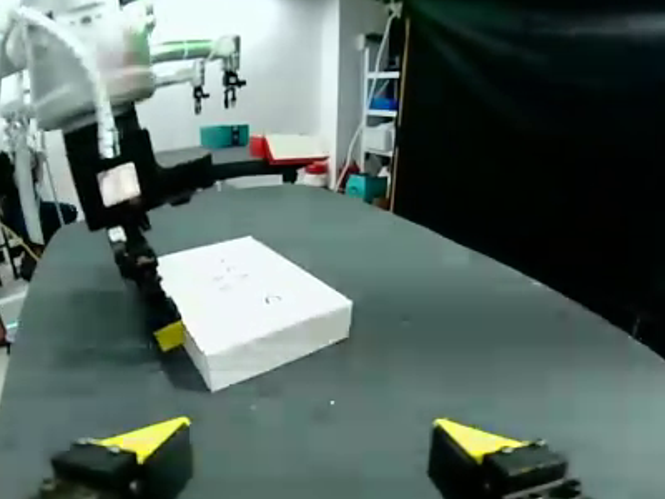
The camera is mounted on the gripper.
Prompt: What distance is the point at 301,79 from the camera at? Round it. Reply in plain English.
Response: It's roughly 343 cm from the lens.

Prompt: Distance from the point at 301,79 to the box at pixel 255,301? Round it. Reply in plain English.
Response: 366 cm

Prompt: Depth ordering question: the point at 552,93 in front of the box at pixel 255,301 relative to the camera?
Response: no

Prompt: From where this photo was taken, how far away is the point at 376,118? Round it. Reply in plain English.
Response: I'd estimate 360 cm.

